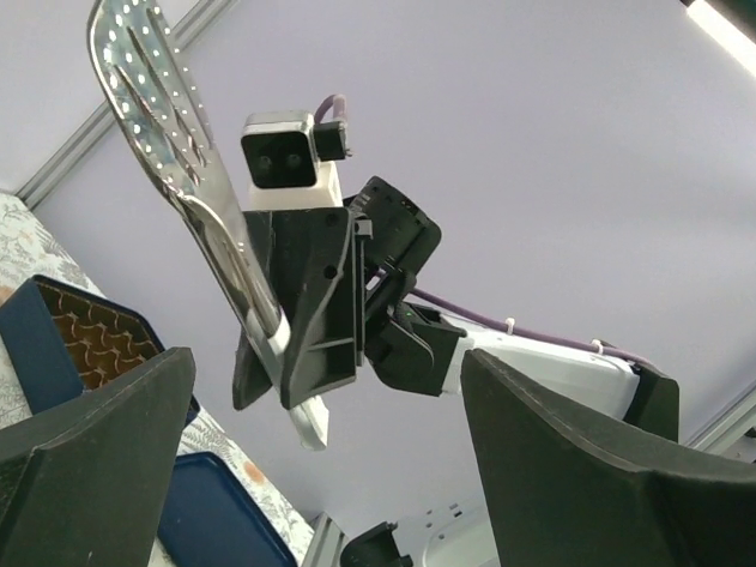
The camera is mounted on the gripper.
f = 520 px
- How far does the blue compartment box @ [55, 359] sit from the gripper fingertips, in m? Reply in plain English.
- Something like 0.433 meters.
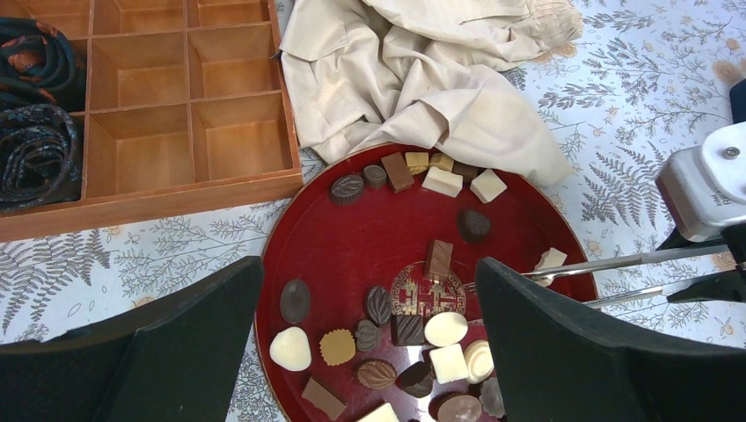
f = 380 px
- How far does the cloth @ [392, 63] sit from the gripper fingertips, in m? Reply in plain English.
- Something like 0.302 meters.
